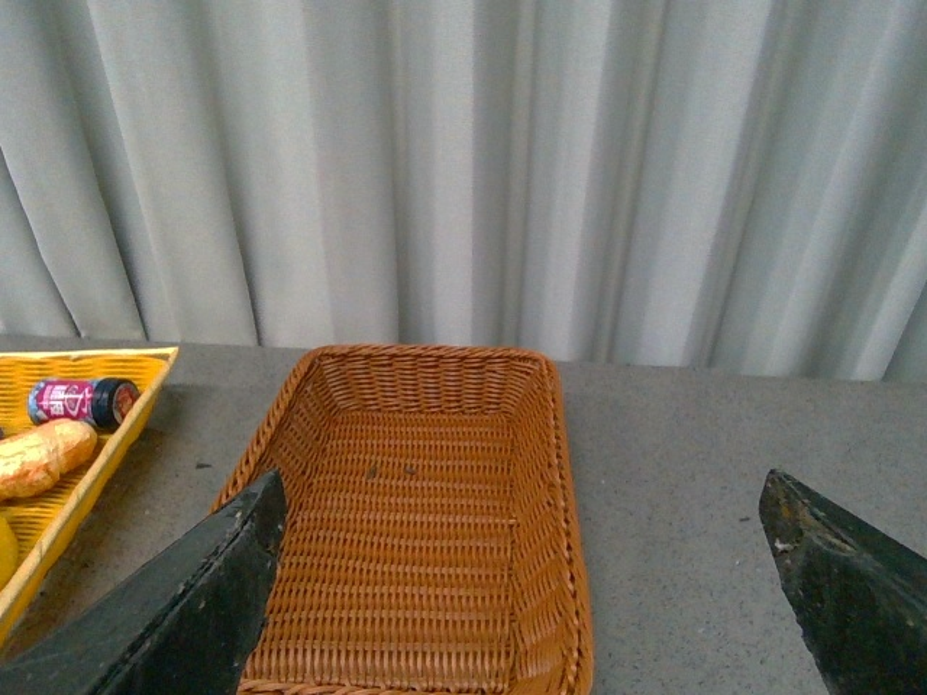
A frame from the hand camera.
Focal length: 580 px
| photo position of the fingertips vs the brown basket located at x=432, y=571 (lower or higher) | higher |
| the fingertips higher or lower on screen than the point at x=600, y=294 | lower |
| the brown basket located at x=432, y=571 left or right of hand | left |
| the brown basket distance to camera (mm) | 406 |
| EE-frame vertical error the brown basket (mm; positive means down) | +266 |
